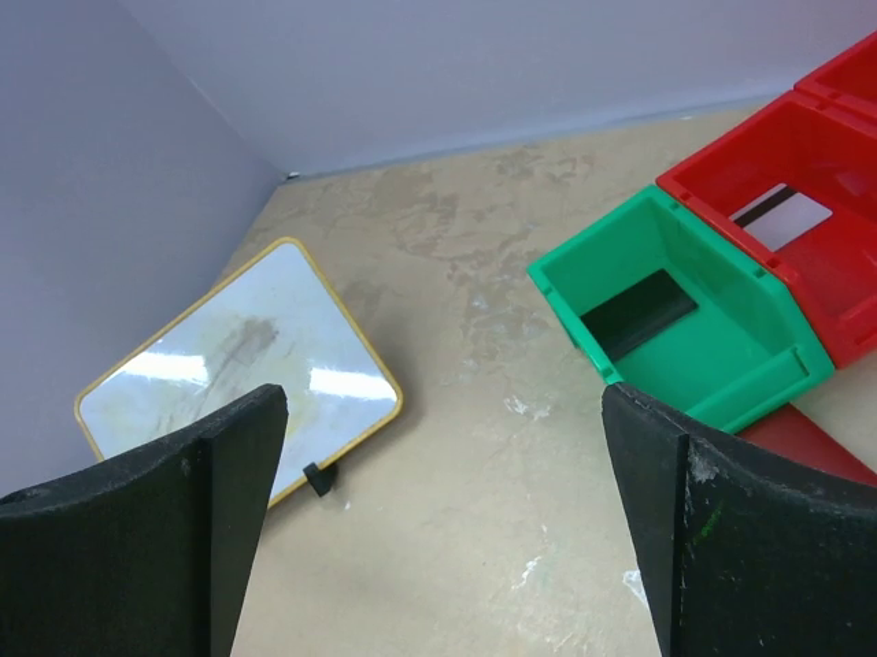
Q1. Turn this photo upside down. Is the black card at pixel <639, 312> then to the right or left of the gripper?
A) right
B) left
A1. B) left

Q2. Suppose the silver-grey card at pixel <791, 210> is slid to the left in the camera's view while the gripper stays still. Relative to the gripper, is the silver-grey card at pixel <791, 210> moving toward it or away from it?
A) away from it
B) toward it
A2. B) toward it

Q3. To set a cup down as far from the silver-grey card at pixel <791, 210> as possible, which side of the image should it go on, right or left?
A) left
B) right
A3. A) left

